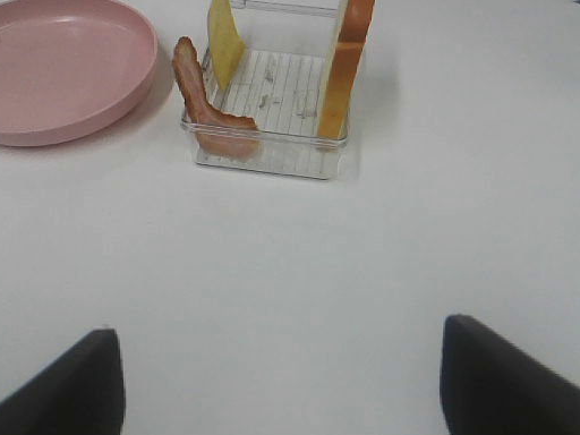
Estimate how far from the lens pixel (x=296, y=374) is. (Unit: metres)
0.361
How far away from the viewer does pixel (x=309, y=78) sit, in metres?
0.553
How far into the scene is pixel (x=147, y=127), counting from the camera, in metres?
0.496
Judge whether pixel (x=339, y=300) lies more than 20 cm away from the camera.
yes
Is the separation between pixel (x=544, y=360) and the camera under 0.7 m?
yes
